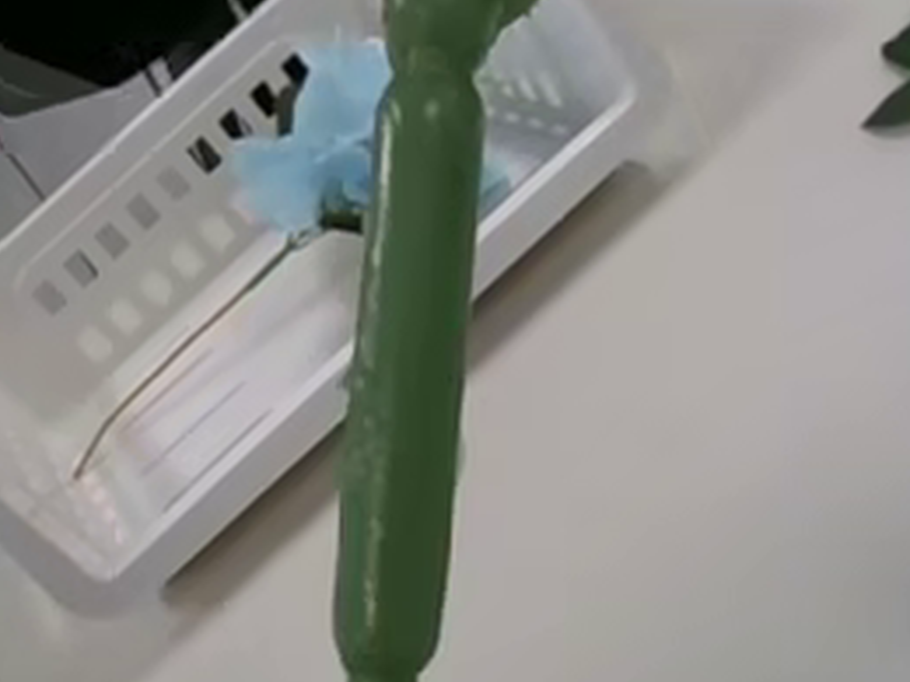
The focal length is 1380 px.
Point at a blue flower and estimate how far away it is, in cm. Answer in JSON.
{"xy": [327, 162], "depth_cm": 63.2}
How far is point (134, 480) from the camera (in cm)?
72.1
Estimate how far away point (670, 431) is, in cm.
49.9
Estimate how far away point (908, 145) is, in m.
0.530
